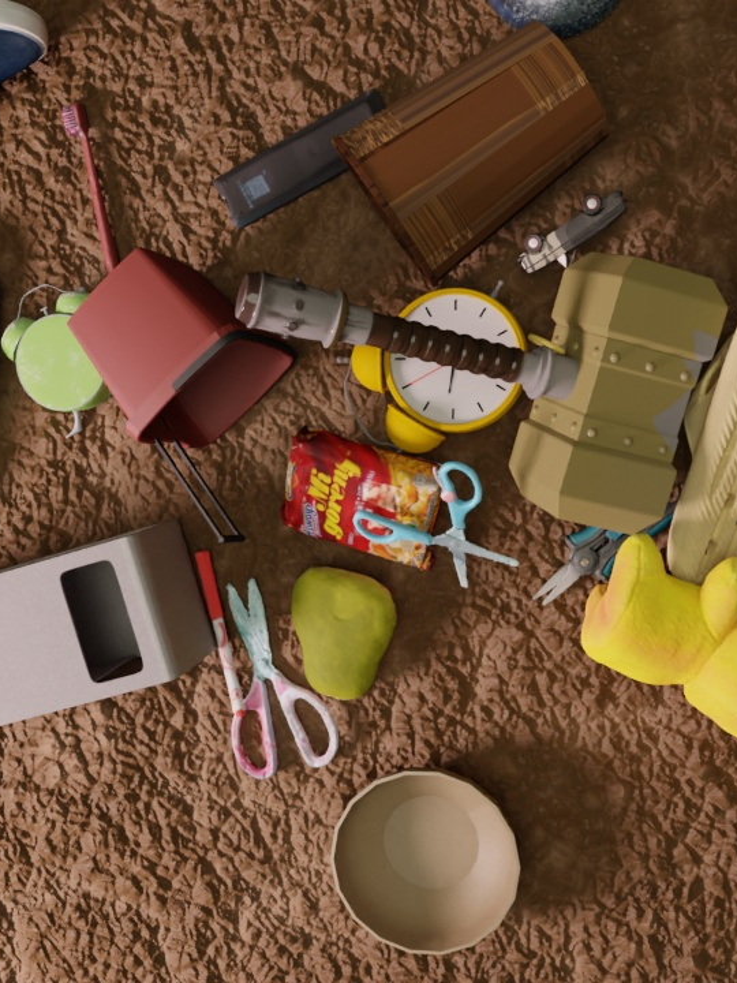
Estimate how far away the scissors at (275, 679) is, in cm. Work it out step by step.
Edge pixels: (226, 587), (327, 765)
True span parallel to the image plane ≈ 17.1 cm
Span in pixels = √((327 - 226)² + (765 - 587)²) = 205 px
Focal length ≈ 1250 px
Depth = focal length · true span / span in pixels = 1250 · 17.1 / 205 = 104.3 cm
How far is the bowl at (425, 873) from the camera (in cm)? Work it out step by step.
Edge pixels: (331, 864), (520, 865)
True span parallel to the image plane ≈ 15.5 cm
Span in pixels = √((520 - 331)² + (865 - 864)²) = 189 px
Depth = focal length · true span / span in pixels = 1250 · 15.5 / 189 = 102.5 cm
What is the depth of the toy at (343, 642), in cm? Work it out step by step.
Edge pixels: (342, 568), (342, 700)
True span parallel to the image plane ≈ 10.7 cm
Span in pixels = 700 - 568 = 132 px
Depth = focal length · true span / span in pixels = 1250 · 10.7 / 132 = 101.3 cm
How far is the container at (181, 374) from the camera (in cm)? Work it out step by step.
Edge pixels: (91, 292), (243, 416)
True span parallel to the image plane ≈ 15.1 cm
Span in pixels = √((243 - 91)² + (416 - 292)²) = 196 px
Depth = focal length · true span / span in pixels = 1250 · 15.1 / 196 = 96.3 cm
